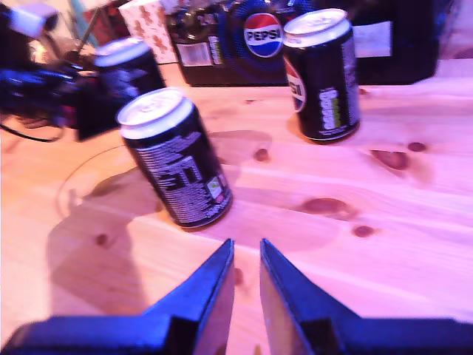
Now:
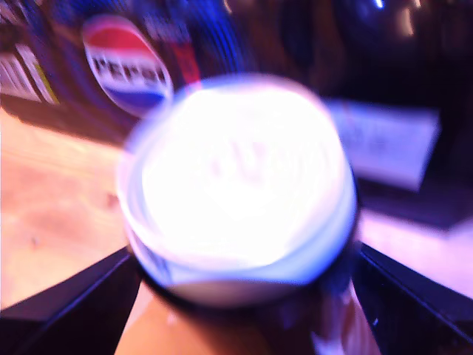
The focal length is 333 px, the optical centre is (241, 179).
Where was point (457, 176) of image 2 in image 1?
[405, 46]
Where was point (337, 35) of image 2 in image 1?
out of view
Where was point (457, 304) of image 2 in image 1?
on the gripper
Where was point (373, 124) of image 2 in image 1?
[368, 29]
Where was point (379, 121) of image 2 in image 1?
[369, 27]
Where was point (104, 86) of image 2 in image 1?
[249, 45]
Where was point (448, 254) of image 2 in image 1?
[411, 88]
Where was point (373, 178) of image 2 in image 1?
[373, 58]
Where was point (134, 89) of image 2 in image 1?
[265, 41]
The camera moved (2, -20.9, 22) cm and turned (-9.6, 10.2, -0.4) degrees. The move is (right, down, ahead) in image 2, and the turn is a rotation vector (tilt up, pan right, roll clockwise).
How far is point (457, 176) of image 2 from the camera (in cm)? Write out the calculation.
Same point in image 1: (405, 46)
Lens distortion: small
Corrected for the turn = (405, 46) rotated by (9.6, -10.2, 0.4) degrees = (348, -11)
Shift in y = -11 − 176 = -187 px
Pixels from centre = -11 − 179 = -190 px
Depth = (focal length × move down − pixels from centre × move ahead) / shift = (333 × (-20.9) − (-190) × 22) / (-187) = (-6959.7 − (-4180)) / (-187) = -2779.7 / (-187) = 14.9 cm
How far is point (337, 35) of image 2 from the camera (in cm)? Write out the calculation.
Same point in image 1: out of view, so can't triangulate
Depth ≈ 13.1 cm
